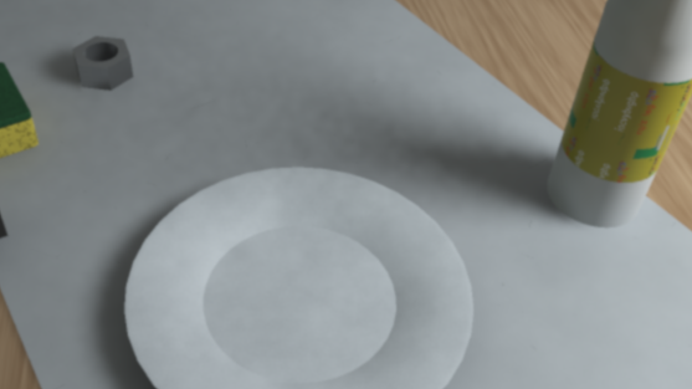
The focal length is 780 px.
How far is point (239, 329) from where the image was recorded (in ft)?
1.41

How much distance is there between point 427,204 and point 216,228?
0.451 ft

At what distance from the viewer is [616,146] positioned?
46.0cm

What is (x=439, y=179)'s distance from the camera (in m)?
0.53

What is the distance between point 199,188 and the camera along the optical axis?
20.00 inches

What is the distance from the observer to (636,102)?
436 mm

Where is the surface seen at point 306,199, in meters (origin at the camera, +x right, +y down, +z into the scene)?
(-0.025, 0.003, 0.492)

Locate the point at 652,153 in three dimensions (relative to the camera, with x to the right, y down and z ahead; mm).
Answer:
(179, -24, 464)

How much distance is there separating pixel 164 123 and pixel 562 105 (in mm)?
296

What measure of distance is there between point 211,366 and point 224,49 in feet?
0.97

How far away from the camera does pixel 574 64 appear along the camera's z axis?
0.64 meters

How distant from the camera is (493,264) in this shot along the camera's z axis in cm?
47.9

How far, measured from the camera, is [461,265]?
0.46 m

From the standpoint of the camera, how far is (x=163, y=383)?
391 mm

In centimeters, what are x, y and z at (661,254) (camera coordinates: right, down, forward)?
(19.4, 3.6, 49.4)
